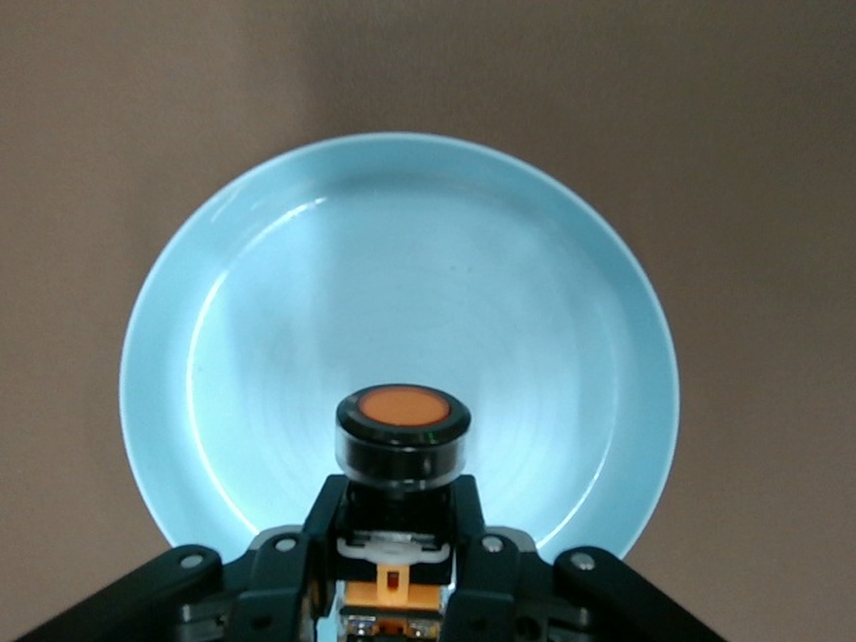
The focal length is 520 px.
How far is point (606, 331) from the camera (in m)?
0.175
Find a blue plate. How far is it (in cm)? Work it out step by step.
Position in the image: (361, 261)
Opposite edges: (125, 345), (672, 347)
Span in the image = √((672 - 125)² + (347 - 345)²) = 547 px
Real span ≈ 17.8 cm
Distance from the camera = focal length · real span / span in the image = 520 · 17.8 / 547 = 16.9 cm
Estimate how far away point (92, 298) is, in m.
0.185
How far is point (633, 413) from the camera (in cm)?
17.8
